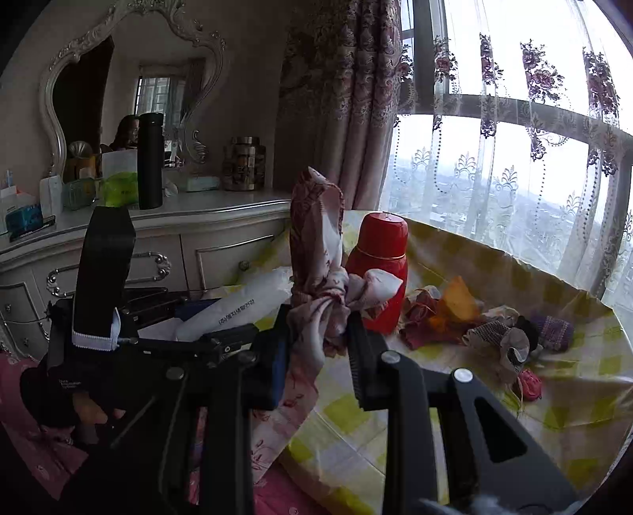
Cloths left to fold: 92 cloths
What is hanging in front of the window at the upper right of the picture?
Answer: It is a sheer white curtain with a floral pattern.
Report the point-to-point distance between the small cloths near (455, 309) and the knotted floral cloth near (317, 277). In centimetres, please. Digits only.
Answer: 44.7
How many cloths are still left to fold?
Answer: There are 92 cloths left to fold.
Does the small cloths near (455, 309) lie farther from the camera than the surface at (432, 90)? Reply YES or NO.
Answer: NO
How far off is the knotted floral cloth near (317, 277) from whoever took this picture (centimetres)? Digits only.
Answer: 11.0
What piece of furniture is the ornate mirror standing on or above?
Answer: A white dresser with drawers
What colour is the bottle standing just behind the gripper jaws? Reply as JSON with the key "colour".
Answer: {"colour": "red"}
